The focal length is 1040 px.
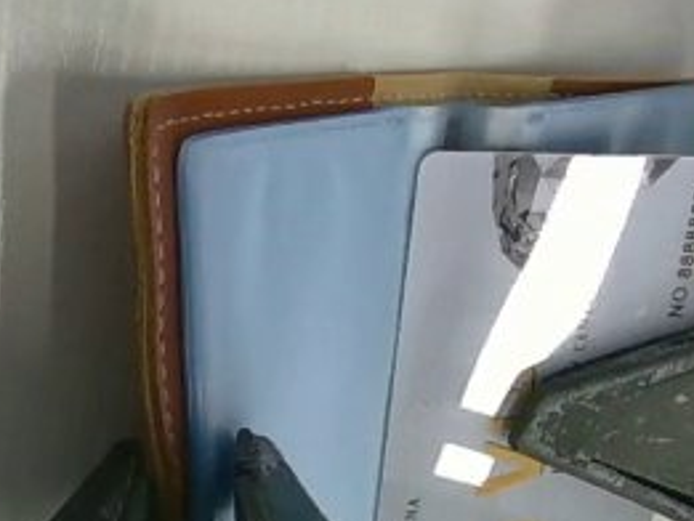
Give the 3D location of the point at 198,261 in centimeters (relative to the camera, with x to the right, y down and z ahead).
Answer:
(-1.9, 0.0, 13.2)

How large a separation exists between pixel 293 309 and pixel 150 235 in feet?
0.091

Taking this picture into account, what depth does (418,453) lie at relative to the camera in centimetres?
17.9

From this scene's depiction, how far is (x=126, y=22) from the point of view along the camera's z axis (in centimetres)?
12.7

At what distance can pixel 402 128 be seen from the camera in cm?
15.6

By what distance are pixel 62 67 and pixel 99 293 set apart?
0.030 metres

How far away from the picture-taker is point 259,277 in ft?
0.463

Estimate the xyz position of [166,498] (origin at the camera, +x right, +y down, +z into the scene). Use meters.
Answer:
(-0.024, 0.032, 0.137)

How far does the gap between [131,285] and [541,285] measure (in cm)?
7.2

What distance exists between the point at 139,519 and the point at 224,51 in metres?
0.064

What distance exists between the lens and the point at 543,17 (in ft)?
0.642

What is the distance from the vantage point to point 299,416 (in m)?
0.156

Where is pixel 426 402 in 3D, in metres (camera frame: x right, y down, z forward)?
(0.013, 0.024, 0.176)

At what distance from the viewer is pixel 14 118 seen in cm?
11.8

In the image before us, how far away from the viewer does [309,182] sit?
14.4 centimetres

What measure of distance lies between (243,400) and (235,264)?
0.067 ft

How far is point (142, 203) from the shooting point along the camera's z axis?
0.128m
